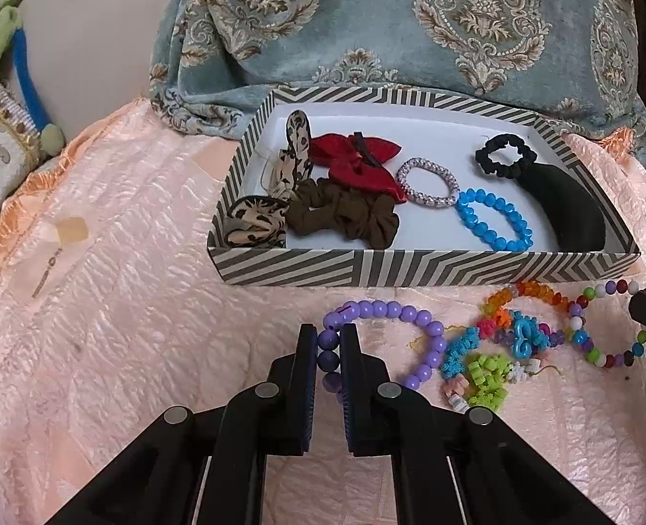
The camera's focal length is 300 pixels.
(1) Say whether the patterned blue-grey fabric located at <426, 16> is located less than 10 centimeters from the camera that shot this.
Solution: No
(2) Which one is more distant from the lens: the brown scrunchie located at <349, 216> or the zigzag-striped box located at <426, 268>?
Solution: Probably the brown scrunchie.
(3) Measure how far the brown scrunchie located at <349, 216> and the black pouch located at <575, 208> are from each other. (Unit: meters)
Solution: They're about 0.187 meters apart.
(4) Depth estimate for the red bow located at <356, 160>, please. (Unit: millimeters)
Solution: The depth is 207 millimeters.
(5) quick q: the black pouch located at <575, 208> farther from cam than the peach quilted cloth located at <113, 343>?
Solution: Yes
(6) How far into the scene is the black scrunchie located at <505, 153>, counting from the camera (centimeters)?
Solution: Its depth is about 26.1 centimeters.
